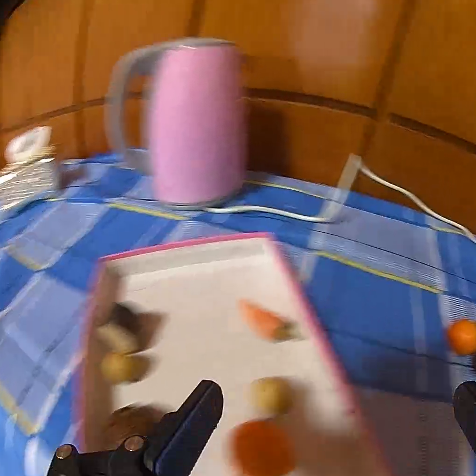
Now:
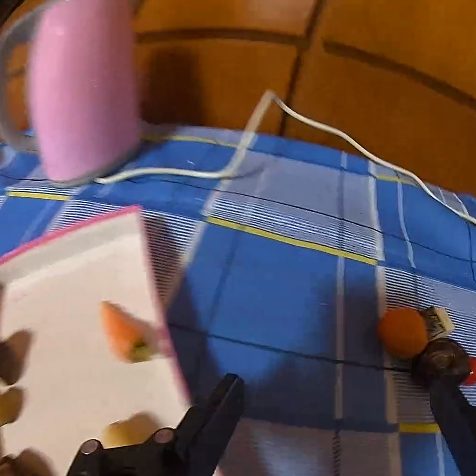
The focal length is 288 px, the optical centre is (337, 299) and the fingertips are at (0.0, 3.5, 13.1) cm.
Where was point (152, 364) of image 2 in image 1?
[289, 345]
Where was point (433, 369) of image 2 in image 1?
out of view
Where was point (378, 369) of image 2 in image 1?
[445, 362]
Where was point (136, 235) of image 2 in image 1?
[267, 255]
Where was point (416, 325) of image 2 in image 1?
[472, 331]
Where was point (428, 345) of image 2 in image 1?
out of view
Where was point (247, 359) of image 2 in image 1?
[355, 347]
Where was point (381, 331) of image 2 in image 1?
[446, 335]
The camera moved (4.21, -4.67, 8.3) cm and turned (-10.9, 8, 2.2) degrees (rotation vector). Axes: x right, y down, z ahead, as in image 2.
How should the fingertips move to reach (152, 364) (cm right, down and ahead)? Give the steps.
In image 1: (289, 345)
Lens distortion: too large to triangulate
Depth by eye ≈ 15.2 cm
Right of the camera ≈ -11.7 cm
Down from the camera ≈ 4.2 cm
From the fingertips = (right, down, depth) − fingertips = (-11.7, 4.2, 15.2) − (0.0, 3.5, 13.1) = (-11.7, 0.7, 2.1) cm
Would closing now pinch that exact spot? no
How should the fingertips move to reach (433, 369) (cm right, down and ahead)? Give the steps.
In image 1: out of view, so can't triangulate
Depth by eye ≈ 20.5 cm
Right of the camera ≈ 7.3 cm
Down from the camera ≈ 5.3 cm
From the fingertips = (right, down, depth) − fingertips = (7.3, 5.3, 20.5) − (0.0, 3.5, 13.1) = (7.3, 1.8, 7.4) cm
Would closing now pinch that exact spot? no
